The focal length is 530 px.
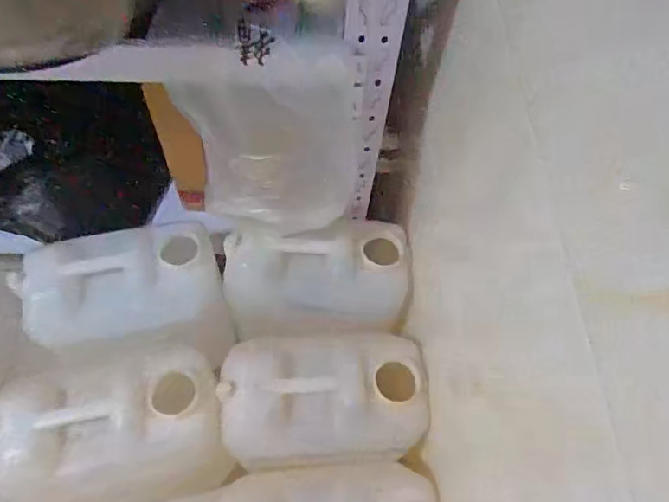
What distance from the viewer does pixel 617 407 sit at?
31.52 inches

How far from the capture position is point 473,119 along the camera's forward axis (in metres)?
0.852

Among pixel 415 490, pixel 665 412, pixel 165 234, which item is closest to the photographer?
pixel 665 412

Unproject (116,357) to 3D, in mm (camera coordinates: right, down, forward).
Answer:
(-405, 197, 992)

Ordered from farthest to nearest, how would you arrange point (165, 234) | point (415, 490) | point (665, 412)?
point (165, 234) → point (415, 490) → point (665, 412)

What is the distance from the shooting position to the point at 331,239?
3.353ft

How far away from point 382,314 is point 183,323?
0.407 meters

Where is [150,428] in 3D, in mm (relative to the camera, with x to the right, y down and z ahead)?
(-310, 299, 899)

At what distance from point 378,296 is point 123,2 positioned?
660mm

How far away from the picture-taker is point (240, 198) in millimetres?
945

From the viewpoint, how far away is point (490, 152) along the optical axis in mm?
857

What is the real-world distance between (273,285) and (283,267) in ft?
0.139

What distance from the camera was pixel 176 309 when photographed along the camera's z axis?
3.527ft

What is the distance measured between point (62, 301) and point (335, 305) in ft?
1.661

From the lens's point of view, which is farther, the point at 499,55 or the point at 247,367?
the point at 247,367

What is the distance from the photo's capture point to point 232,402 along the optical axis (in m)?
0.894

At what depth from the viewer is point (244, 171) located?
90.2 centimetres

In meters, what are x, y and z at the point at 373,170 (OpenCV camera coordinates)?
(0.071, -0.146, 0.977)

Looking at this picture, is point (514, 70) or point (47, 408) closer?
point (514, 70)

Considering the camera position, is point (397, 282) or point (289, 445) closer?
point (289, 445)

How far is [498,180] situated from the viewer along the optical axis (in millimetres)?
861

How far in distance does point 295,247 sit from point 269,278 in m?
0.079

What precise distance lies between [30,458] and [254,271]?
1.573 ft
